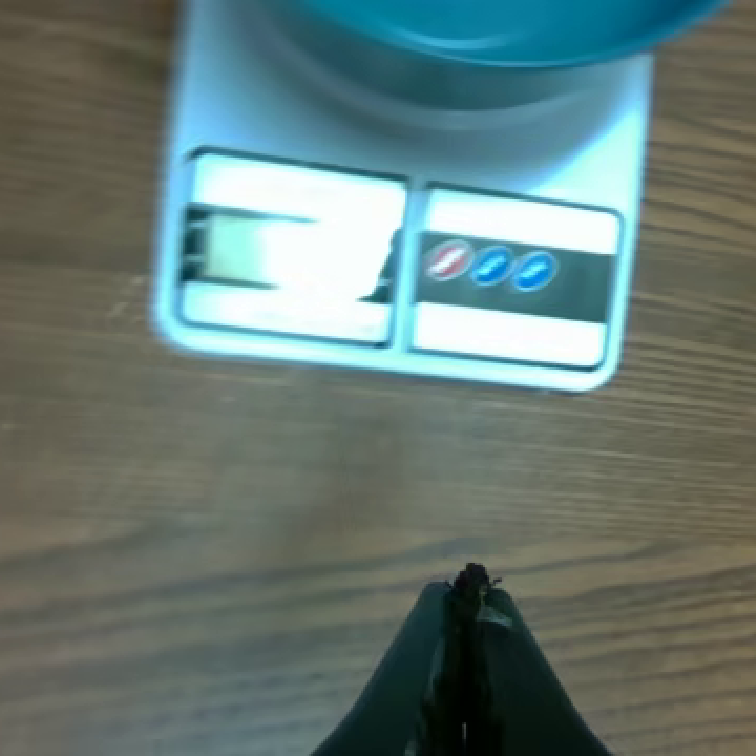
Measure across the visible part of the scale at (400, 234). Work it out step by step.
Physical size ≈ 15.3 cm
Edges: (166, 171), (635, 227)
Size in the image = sqrt((635 - 166)^2 + (227 - 171)^2) = 472 px
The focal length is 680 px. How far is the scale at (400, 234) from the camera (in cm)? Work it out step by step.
Distance = focal length * physical size / size in the image = 680 * 15.3 / 472 = 22.0 cm
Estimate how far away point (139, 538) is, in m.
0.222
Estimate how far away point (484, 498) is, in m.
0.241
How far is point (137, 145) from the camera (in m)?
0.227
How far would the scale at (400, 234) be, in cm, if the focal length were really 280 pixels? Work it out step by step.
Distance = focal length * physical size / size in the image = 280 * 15.3 / 472 = 9.1 cm
